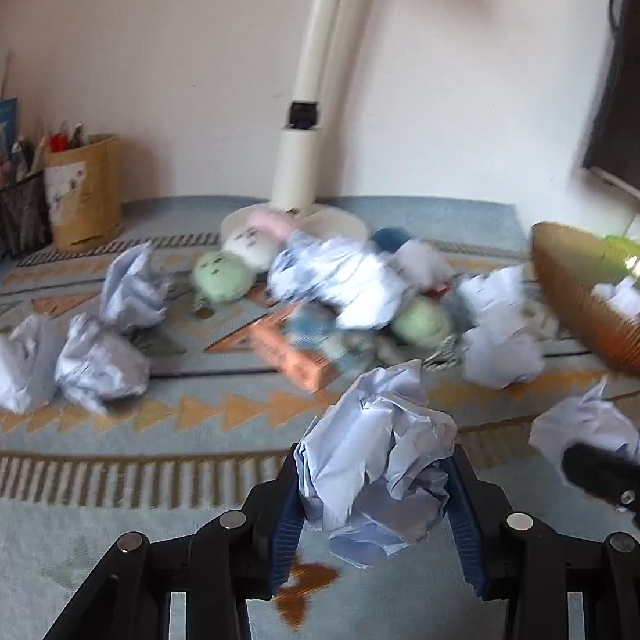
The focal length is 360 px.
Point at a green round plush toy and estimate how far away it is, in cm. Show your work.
Pixel: (424, 326)
Edge pixels: (407, 343), (441, 306)
Apparent size = √((441 - 407)² + (343 - 306)²) = 50 px
Real size ≈ 3.5 cm
Distance = focal length × real size / apparent size = 360 × 3.5 / 50 = 25.2 cm
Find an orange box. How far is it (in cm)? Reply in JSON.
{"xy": [308, 370], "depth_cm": 20.3}
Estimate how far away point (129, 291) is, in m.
0.191
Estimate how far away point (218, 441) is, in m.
0.171
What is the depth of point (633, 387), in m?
0.280
